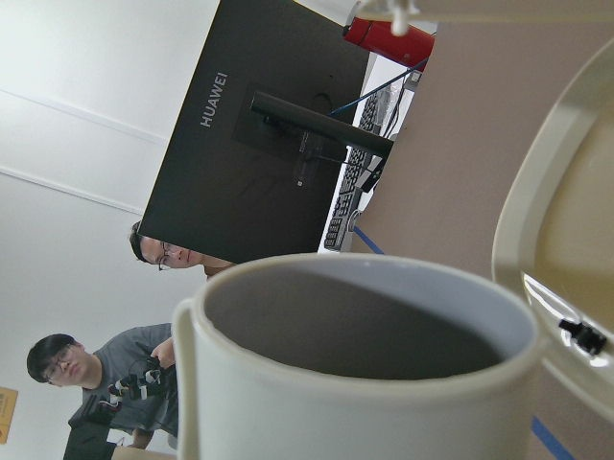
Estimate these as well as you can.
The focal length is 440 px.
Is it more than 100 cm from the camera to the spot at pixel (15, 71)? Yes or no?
Yes.
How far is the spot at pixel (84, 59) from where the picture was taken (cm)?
232.1 cm, roughly.
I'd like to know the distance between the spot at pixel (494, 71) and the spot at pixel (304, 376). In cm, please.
Around 51.4 cm, point to point.
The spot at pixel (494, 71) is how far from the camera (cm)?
Somewhere near 50.2 cm.
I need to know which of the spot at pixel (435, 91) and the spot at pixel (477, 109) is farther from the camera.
The spot at pixel (435, 91) lies farther out.
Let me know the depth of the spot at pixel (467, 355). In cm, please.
Roughly 13.9 cm.
